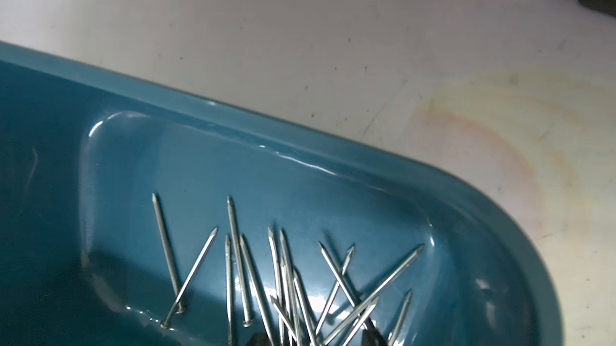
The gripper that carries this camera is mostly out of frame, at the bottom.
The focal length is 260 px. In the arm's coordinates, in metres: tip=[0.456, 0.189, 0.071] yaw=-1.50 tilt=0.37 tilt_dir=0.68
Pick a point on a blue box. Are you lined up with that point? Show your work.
Blue box: at (505, 253)
Spot straight below the gripper: (332, 283)
Offset right in the image: about 0.051 m
Offset up in the image: about 0.042 m
Image right, in the arm's axes = (cos(yaw), sin(yaw)) = (cos(-1.50), sin(-1.50)) = (0.071, -0.997)
Image up, in the arm's axes = (-sin(yaw), cos(yaw)) = (0.997, 0.071)
Move = offset right * image right + offset up * image up = 0.051 * (0.071, -0.997) + 0.042 * (0.997, 0.071) = (0.045, -0.048) m
New position = tip + move = (0.456, 0.189) + (0.045, -0.048) = (0.501, 0.141) m
Length of the move = sqrt(0.045^2 + (-0.048)^2) = 0.066 m
Lined up (within 0.02 m)? 0.066 >= 0.02, so no
